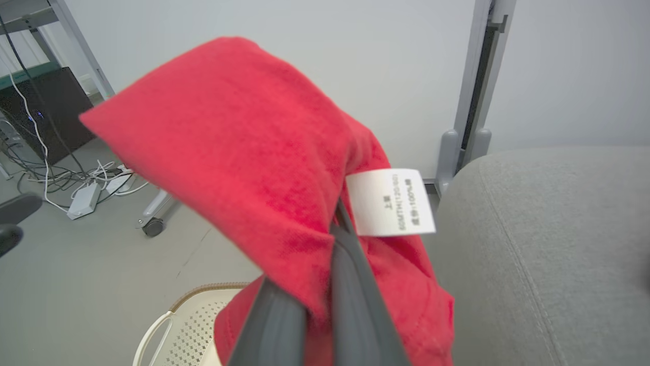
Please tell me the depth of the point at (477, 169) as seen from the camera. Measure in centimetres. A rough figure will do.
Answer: 39 centimetres or so.
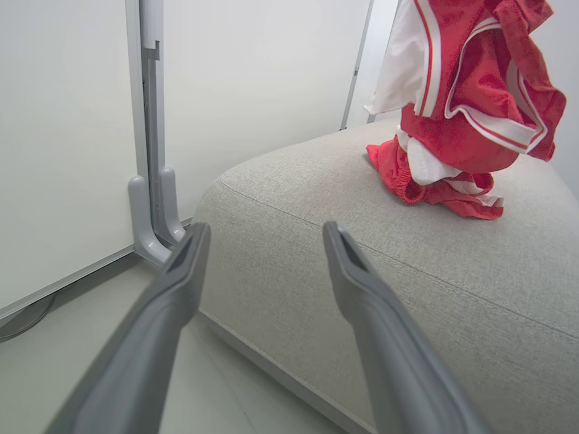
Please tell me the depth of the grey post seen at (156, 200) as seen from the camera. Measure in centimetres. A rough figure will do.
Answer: 69 centimetres or so.
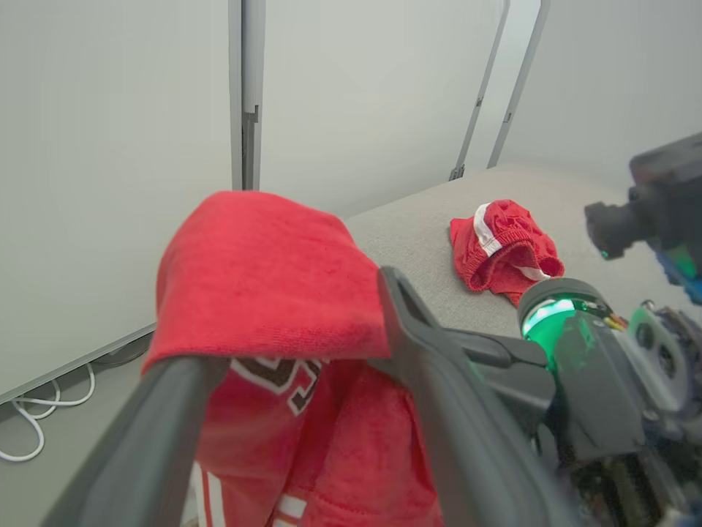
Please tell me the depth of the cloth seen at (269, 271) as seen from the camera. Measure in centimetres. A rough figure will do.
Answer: 9 centimetres or so.
